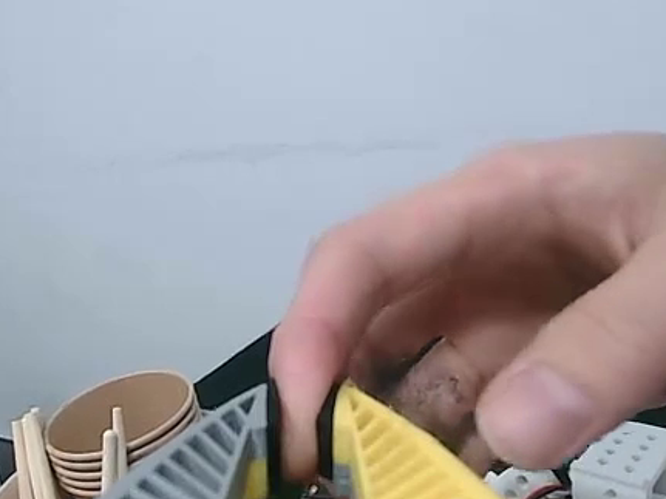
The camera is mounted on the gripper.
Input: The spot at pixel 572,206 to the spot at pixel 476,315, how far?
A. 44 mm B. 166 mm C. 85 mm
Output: A. 44 mm
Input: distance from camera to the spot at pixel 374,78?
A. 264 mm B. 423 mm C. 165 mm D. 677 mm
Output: D. 677 mm
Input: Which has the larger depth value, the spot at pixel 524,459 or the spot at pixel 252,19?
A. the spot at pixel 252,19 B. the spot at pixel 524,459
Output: A. the spot at pixel 252,19
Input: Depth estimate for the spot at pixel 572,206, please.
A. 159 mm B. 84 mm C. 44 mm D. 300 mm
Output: A. 159 mm
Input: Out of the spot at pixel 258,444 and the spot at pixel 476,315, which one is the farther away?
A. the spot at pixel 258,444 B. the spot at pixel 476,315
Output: B. the spot at pixel 476,315
